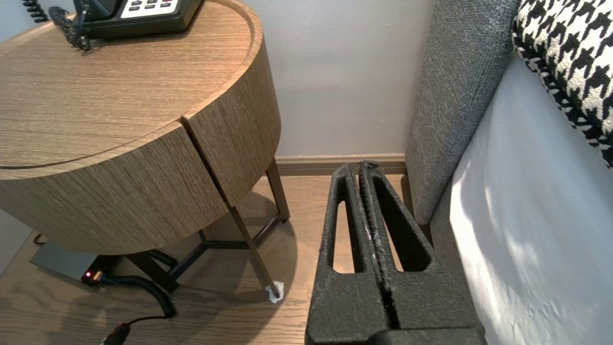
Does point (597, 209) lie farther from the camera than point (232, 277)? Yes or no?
No.
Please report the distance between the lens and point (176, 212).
0.348 m.
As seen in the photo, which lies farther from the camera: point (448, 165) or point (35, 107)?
Point (448, 165).
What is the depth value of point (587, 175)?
0.228 m.
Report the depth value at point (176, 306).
0.755 m.
